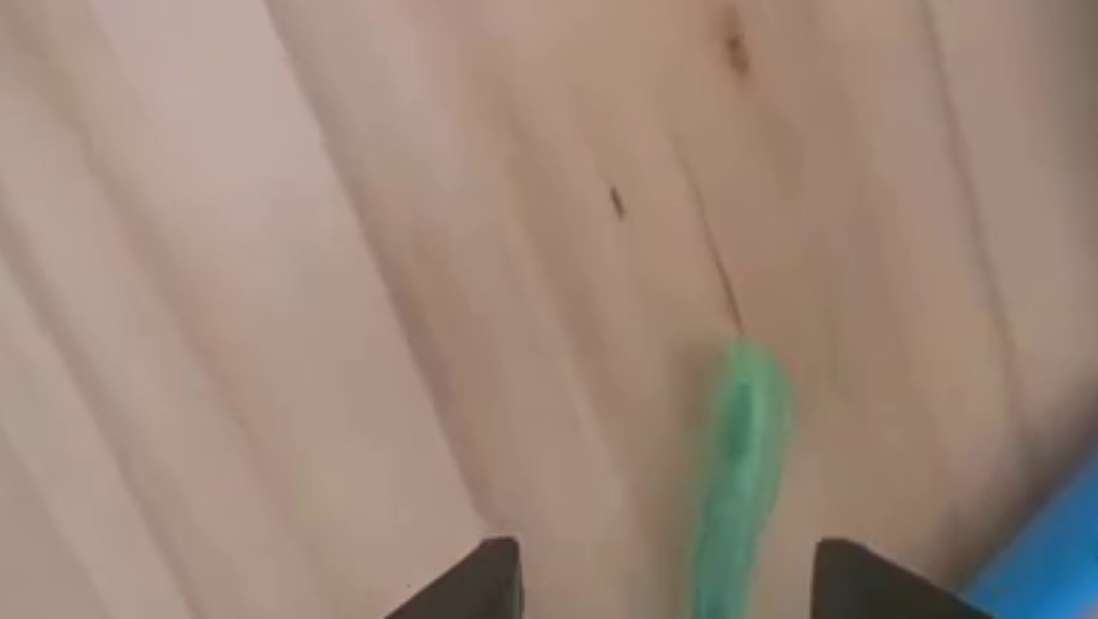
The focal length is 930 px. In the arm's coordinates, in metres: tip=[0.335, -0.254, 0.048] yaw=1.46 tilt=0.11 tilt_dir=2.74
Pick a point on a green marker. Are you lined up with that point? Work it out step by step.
Green marker: at (722, 546)
Going straight down, the gripper lands at: (634, 446)
Error right in the picture ≈ 0.016 m
Error up in the picture ≈ -0.018 m
Picture right, in the arm's axes = (cos(yaw), sin(yaw)) = (cos(1.46), sin(1.46)) = (0.111, 0.994)
Picture up, in the arm's axes = (-sin(yaw), cos(yaw)) = (-0.994, 0.111)
Move = error right · picture right + error up · picture up = 0.016 · (0.111, 0.994) + (-0.018) · (-0.994, 0.111) = (0.020, 0.014) m
New position = tip + move = (0.335, -0.254) + (0.020, 0.014) = (0.355, -0.240) m
Length of the move = √(0.020² + 0.014²) = 0.024 m
Lined up (within 0.02 m)? 0.024 ≥ 0.02, so no
